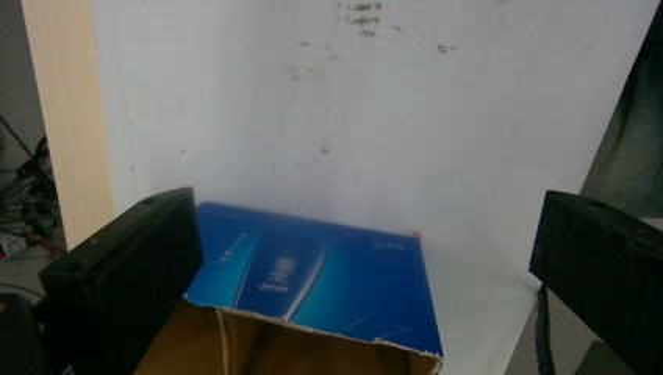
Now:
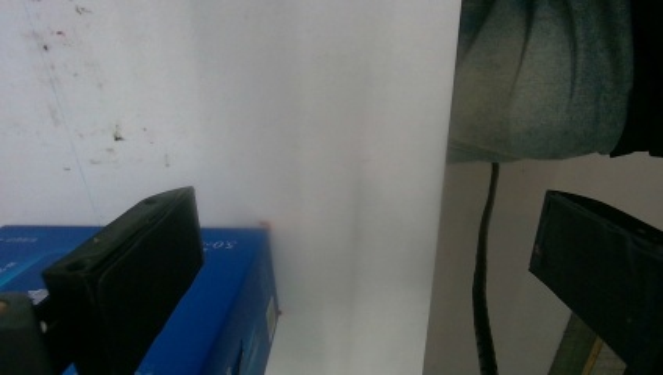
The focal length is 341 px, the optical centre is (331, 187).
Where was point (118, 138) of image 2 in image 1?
[324, 150]
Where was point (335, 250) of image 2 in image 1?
[465, 264]
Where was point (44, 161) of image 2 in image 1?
[258, 158]
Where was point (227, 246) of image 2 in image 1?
[398, 247]
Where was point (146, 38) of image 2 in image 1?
[374, 84]
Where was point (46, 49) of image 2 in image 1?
[295, 79]
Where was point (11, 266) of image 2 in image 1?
[244, 236]
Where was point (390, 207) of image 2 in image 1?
[519, 237]
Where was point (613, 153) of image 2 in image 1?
out of view
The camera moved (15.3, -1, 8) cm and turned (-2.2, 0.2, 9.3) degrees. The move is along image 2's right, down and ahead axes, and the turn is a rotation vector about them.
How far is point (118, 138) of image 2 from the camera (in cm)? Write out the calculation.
In image 1: (324, 150)
Lens distortion: small
With the camera's turn undone = (324, 150) rotated by (2.2, -0.2, -9.3) degrees = (316, 138)
Disparity in x = 316 - 118 = 198 px
Pixels from centre = 316 - 331 = -15 px
Depth = (focal length * move right - pixels from centre * move ahead) / disparity = (341 * 15.3 - (-15) * 8) / 198 = (5217.3 - (-120)) / 198 = 5337.3 / 198 = 27.0 cm
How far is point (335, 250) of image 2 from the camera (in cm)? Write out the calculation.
In image 1: (465, 264)
Lens distortion: small
With the camera's turn undone = (465, 264) rotated by (2.2, -0.2, -9.3) degrees = (472, 228)
Disparity in x = 472 - 335 = 137 px
Pixels from centre = 472 - 331 = 141 px
Depth = (focal length * move right - pixels from centre * move ahead) / disparity = (341 * 15.3 - 141 * 8) / 137 = (5217.3 - 1128) / 137 = 4089.3 / 137 = 29.8 cm
